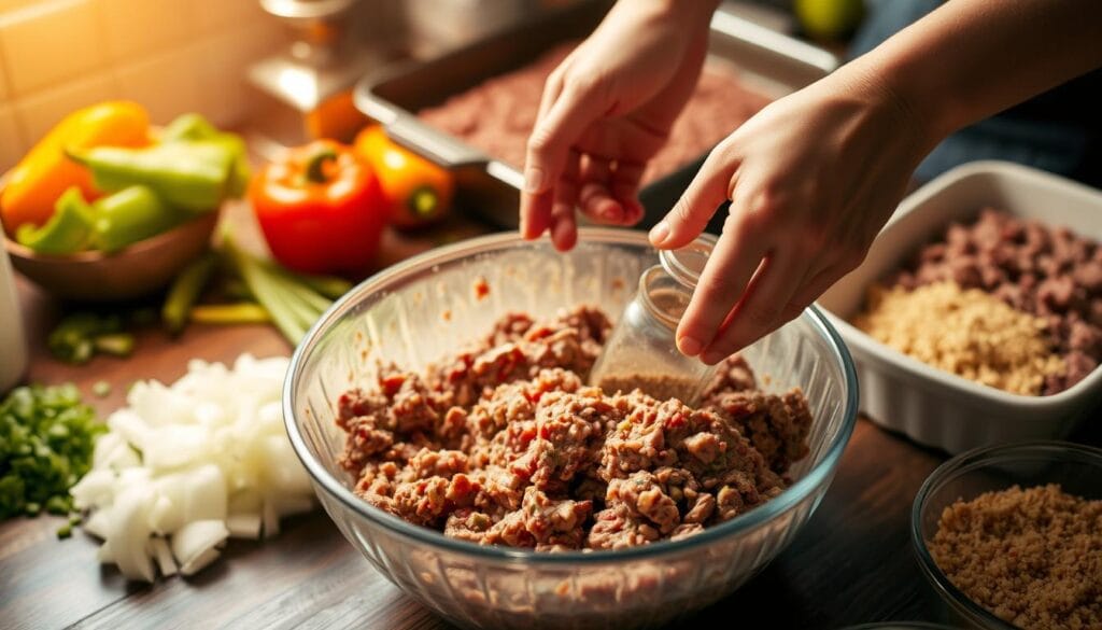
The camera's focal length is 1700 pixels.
depth reading for the raw ground meat located at (562,446) (millimetres): 689
the diced onion pile grip opening (millimetres): 119
the raw ground meat located at (562,446) size along longest axis (millimetres): 188
width of the glass spice jar located at (658,331) in scene (millimetres): 47
the green bell pepper located at (166,171) end-to-end length (millimetres): 89
measured distance the green bell pepper located at (166,171) to the diced onion pile located at (192,469) (millimetres): 203
